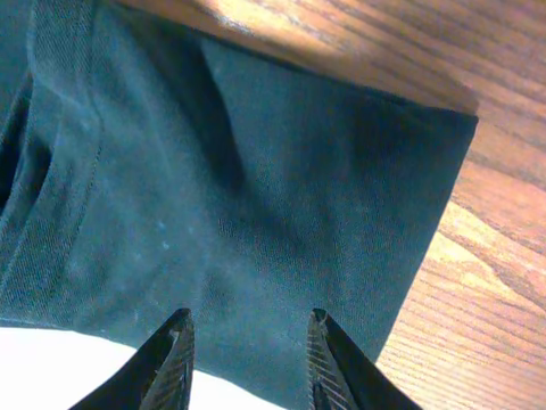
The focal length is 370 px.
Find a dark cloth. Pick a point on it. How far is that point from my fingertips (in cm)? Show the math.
Where the fingertips would meet: at (250, 339), depth ≈ 9.5 cm
Dark cloth: at (142, 174), depth ≈ 15.0 cm
Ahead = object depth − fingertip depth = 15.0 − 9.5 = 5.5 cm
Right of the fingertips ≈ -4.4 cm
Down from the fingertips ≈ -4.6 cm
Distance = √(ahead² + right² + down²) = √(5.5² + (-4.4)² + (-4.6)²) = 8.4 cm
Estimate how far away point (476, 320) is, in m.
0.180
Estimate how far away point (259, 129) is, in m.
0.147
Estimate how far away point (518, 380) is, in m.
0.185
